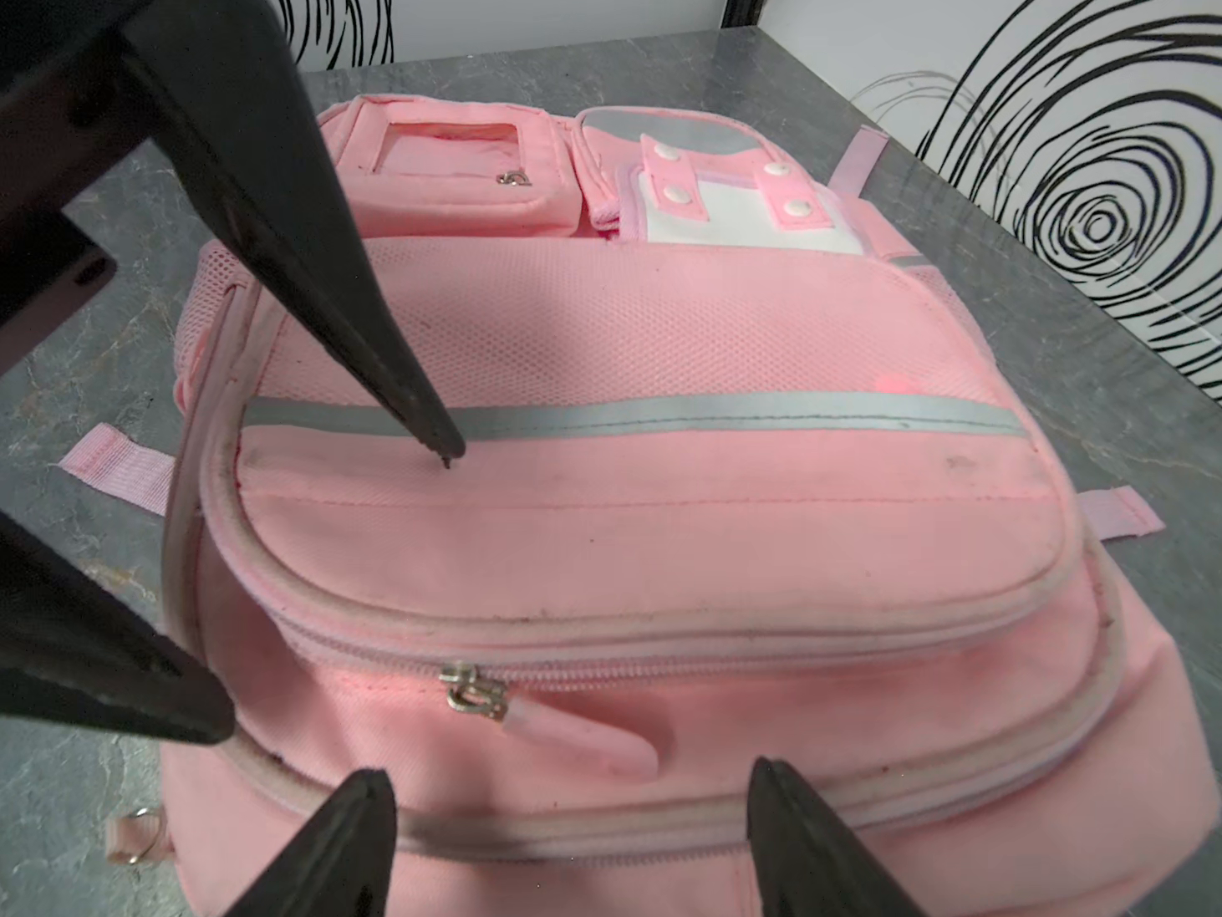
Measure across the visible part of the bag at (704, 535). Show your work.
True size ≈ 22.7 cm
Endpoints: (165, 535), (1092, 535)
Size in pixels = 1092 - 165 = 927 px
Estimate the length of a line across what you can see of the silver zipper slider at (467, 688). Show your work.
True size ≈ 1.3 cm
Endpoints: (441, 682), (506, 698)
Size in pixels = sqrt((506 - 441)^2 + (698 - 682)^2) = 67 px
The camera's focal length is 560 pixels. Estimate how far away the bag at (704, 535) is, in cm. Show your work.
Distance = focal length * true size / size in pixels = 560 * 22.7 / 927 = 13.7 cm
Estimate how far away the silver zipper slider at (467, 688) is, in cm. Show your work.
Distance = focal length * true size / size in pixels = 560 * 1.3 / 67 = 10.9 cm
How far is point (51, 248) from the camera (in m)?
0.10
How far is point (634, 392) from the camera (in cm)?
15.3
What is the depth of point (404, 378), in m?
0.10
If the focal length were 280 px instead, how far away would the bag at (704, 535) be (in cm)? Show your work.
Distance = focal length * true size / size in pixels = 280 * 22.7 / 927 = 6.9 cm
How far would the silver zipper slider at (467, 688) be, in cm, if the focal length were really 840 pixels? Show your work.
Distance = focal length * true size / size in pixels = 840 * 1.3 / 67 = 16.3 cm
